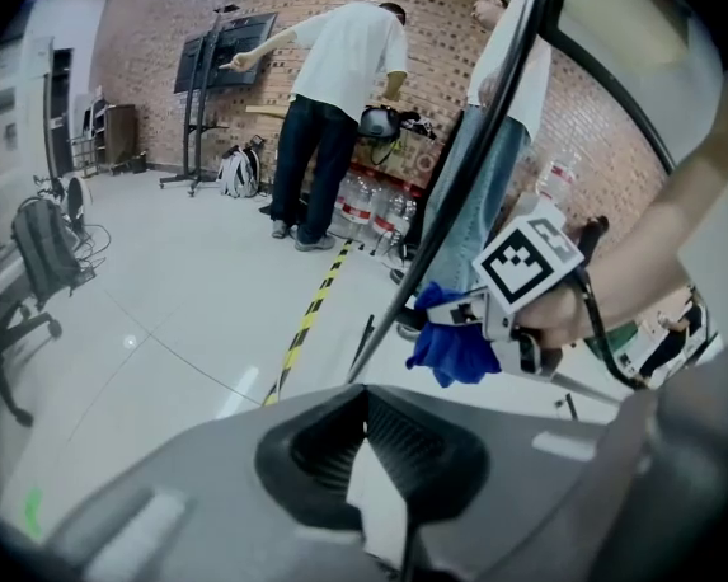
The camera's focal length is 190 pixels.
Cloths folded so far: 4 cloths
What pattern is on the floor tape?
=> yellow and black stripes
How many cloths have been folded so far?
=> So far, 4 cloths have been folded.
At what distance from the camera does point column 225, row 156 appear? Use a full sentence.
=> Point column 225, row 156 sits 109.8 cm from the camera.
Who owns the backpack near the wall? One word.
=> Unknown
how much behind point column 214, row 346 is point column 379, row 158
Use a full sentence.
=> The extra depth of point column 379, row 158 over point column 214, row 346 is 51.5 cm.
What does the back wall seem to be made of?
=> The back wall seems to be made of brick.
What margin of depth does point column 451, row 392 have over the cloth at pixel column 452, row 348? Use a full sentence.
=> Relative to the camera, point column 451, row 392 is deeper than the cloth at pixel column 452, row 348 by 37.1 cm.
